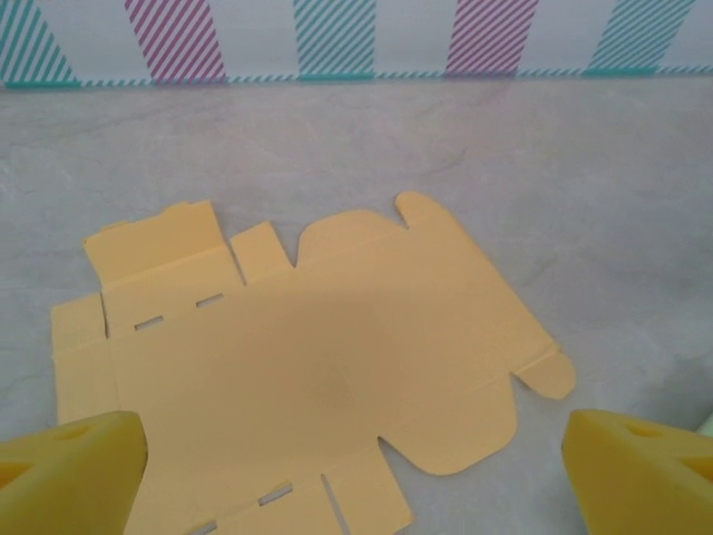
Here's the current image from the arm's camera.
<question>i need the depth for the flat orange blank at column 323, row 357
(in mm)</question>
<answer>Approximately 301 mm</answer>
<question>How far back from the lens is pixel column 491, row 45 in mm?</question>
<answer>Approximately 500 mm</answer>
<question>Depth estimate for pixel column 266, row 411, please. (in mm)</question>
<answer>Approximately 279 mm</answer>
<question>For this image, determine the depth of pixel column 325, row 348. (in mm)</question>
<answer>Approximately 304 mm</answer>
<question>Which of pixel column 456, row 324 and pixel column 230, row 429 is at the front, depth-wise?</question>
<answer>Pixel column 230, row 429</answer>
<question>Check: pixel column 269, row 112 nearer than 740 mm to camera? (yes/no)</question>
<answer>Yes</answer>
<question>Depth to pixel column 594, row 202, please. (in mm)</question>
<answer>Approximately 387 mm</answer>
